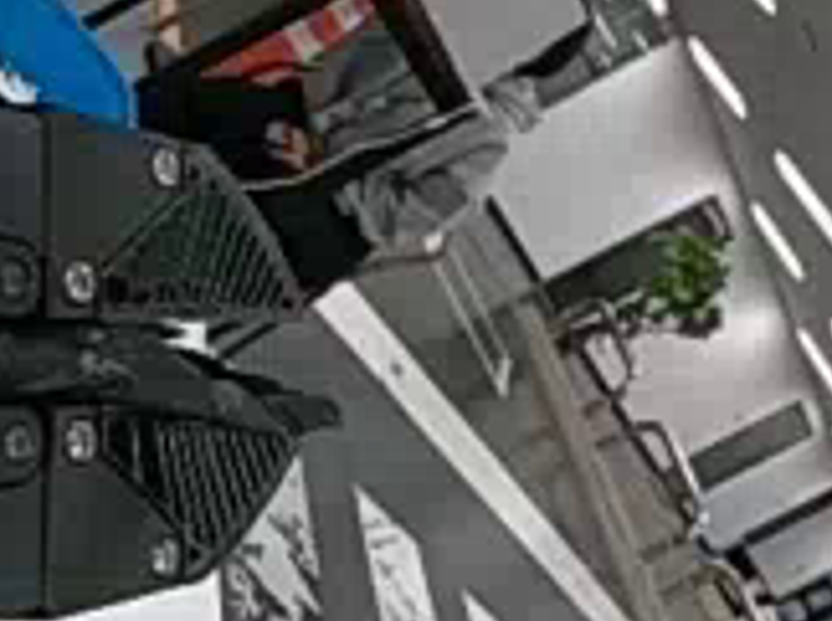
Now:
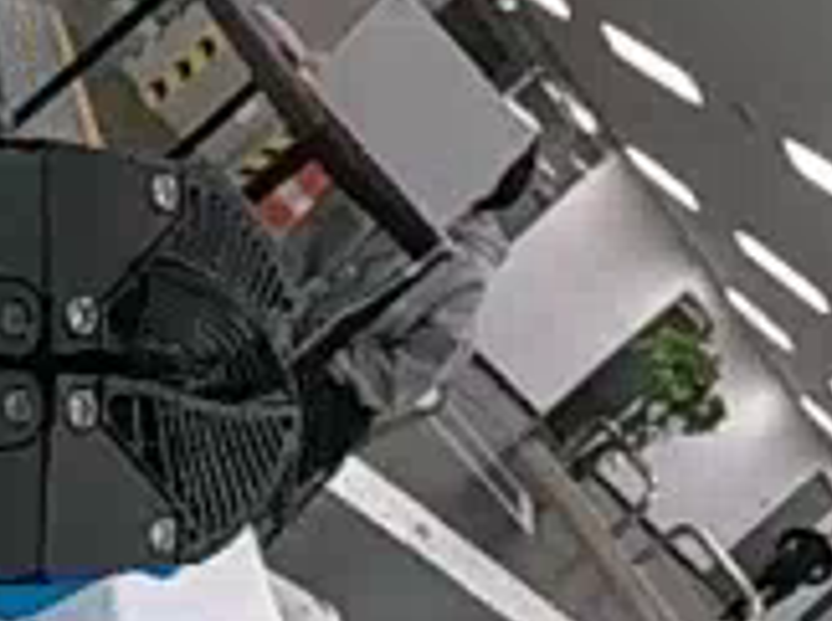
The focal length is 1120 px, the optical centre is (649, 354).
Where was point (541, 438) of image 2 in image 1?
[537, 304]
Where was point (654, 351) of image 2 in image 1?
[667, 246]
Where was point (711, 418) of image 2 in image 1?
[706, 325]
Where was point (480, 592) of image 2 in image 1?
[438, 440]
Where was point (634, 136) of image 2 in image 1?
[700, 28]
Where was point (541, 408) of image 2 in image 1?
[544, 274]
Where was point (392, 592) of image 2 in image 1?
[354, 426]
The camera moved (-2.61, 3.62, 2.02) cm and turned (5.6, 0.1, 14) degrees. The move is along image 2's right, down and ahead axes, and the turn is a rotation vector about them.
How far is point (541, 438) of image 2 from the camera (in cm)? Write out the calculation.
Same point in image 1: (537, 304)
Lens distortion: small
Without the rotation = (537, 304) rotated by (-5.6, -0.1, -14) degrees = (539, 441)
Shift in y = 441 - 438 = 3 px, too small to triangulate
Depth ≈ 773.2 cm
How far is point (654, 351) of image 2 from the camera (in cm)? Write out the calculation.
Same point in image 1: (667, 246)
Lens distortion: small
Without the rotation = (667, 246) rotated by (-5.6, -0.1, -14) degrees = (652, 354)
Shift in y = 354 - 351 = 3 px, too small to triangulate
Depth ≈ 778.8 cm
